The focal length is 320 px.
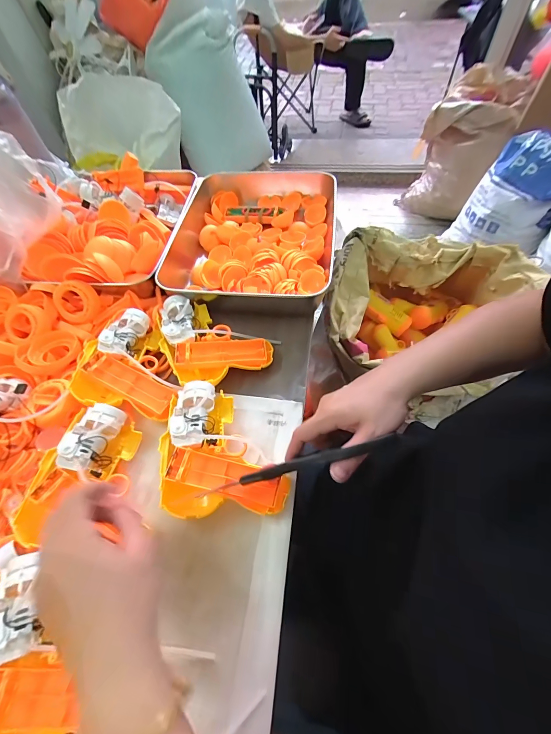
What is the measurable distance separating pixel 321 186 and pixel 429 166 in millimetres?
1574

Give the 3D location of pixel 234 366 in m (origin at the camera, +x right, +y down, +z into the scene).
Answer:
(-0.050, 0.000, 0.387)

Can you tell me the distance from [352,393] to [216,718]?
26.9cm

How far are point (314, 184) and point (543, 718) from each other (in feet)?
2.444

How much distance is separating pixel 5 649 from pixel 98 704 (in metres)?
0.135

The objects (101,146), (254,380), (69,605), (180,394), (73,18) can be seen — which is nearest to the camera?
(69,605)

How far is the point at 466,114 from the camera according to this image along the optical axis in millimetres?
1377

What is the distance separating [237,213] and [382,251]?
317 millimetres

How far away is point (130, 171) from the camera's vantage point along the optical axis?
0.542 meters

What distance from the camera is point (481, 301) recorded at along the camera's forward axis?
0.712 m

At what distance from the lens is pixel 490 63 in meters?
1.475

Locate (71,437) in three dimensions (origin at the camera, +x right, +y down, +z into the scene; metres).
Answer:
(-0.208, 0.071, 0.321)

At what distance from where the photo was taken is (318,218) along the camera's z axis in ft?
1.752

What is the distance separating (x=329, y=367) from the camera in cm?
77.0

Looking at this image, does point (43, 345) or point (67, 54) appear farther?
point (67, 54)

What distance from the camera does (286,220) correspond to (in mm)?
540

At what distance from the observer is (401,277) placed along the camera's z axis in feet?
2.379

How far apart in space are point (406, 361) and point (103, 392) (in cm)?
34.3

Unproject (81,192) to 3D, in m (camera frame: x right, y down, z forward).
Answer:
(-0.335, -0.301, 0.545)

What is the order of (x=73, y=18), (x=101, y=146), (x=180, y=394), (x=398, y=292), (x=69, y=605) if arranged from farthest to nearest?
(x=73, y=18) > (x=101, y=146) > (x=398, y=292) > (x=180, y=394) > (x=69, y=605)

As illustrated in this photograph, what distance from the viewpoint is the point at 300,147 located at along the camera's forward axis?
2201mm

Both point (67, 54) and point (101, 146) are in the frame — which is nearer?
point (101, 146)

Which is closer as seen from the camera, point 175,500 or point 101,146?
point 175,500
